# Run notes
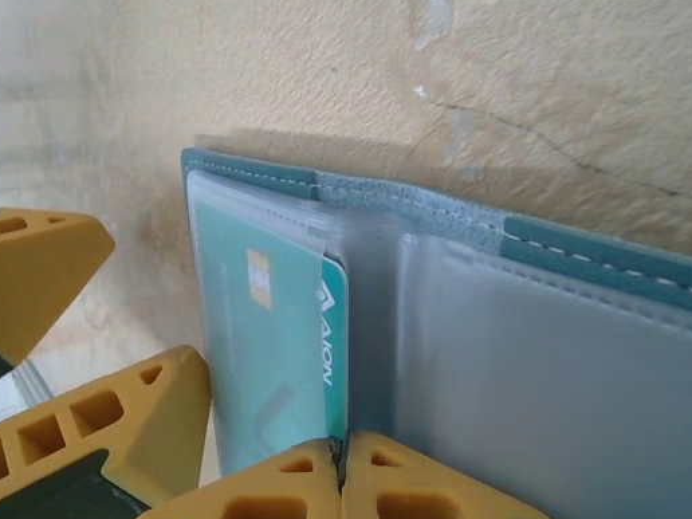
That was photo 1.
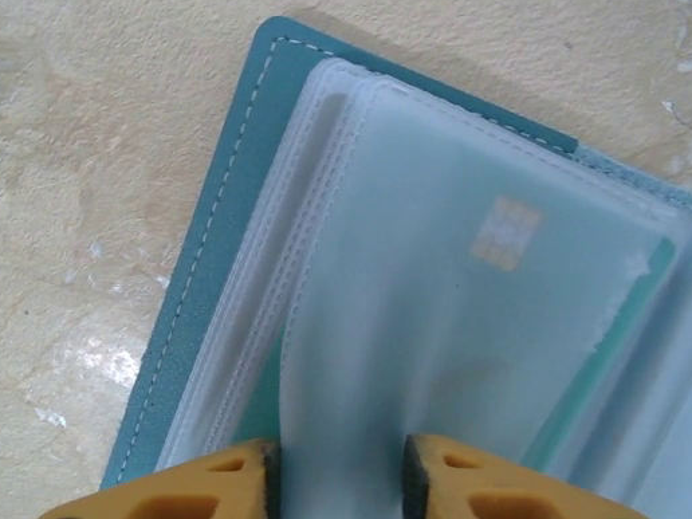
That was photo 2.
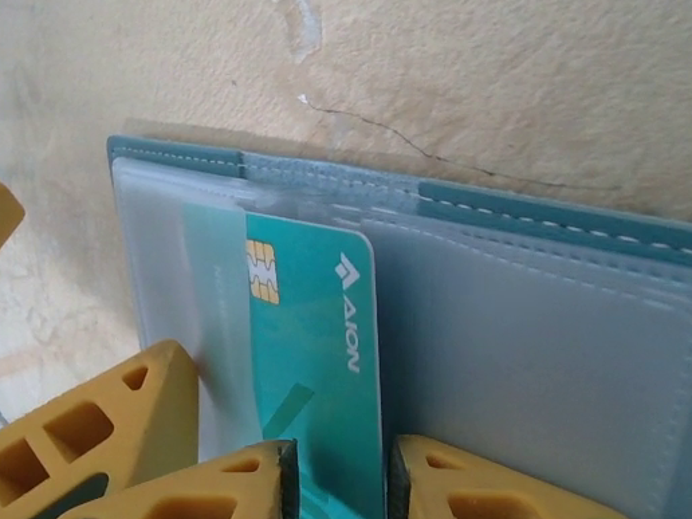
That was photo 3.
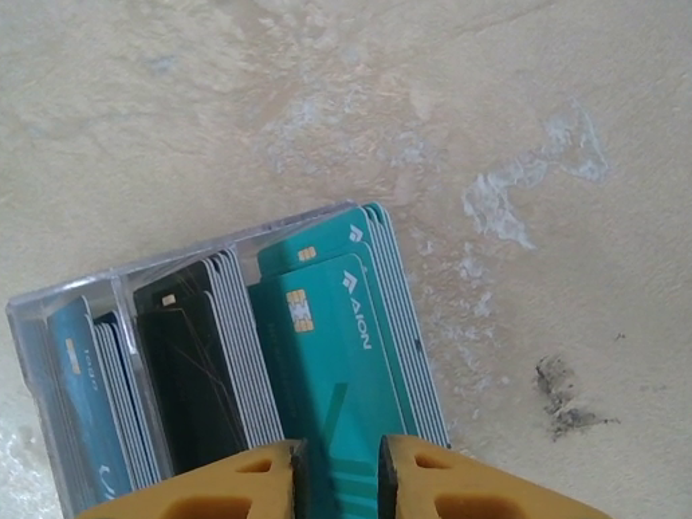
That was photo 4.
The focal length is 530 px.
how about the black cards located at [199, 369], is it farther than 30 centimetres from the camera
nope
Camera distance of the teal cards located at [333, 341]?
about 12.8 centimetres
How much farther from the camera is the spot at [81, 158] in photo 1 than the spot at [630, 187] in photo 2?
13.8 centimetres
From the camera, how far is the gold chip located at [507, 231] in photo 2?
about 8.5 centimetres
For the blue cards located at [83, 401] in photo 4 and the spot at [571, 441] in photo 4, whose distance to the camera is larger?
the spot at [571, 441] in photo 4
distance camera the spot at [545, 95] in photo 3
about 6.5 centimetres
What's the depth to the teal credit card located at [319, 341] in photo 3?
about 9.0 centimetres
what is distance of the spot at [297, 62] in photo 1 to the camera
about 10.3 centimetres
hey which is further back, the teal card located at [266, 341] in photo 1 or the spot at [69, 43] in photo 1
the spot at [69, 43] in photo 1
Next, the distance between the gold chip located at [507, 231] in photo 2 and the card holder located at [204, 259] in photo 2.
about 5.4 centimetres
